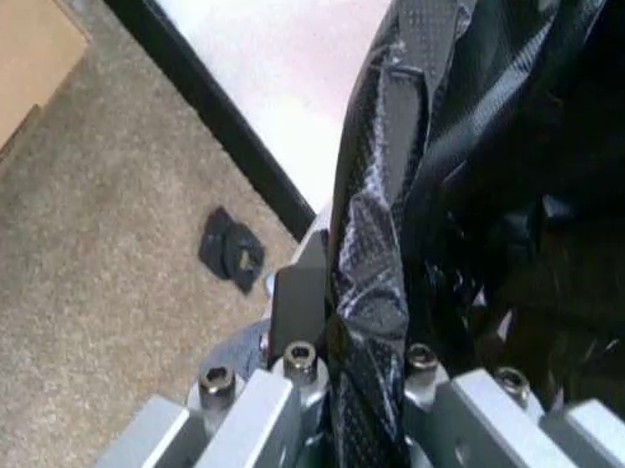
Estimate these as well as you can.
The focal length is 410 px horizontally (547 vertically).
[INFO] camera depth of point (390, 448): 0.086 m
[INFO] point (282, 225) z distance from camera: 0.567 m
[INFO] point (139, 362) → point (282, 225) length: 0.236 m
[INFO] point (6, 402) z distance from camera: 0.320 m
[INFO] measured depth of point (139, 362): 0.402 m
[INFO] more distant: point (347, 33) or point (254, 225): Point (254, 225)
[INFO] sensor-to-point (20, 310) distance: 0.337 m
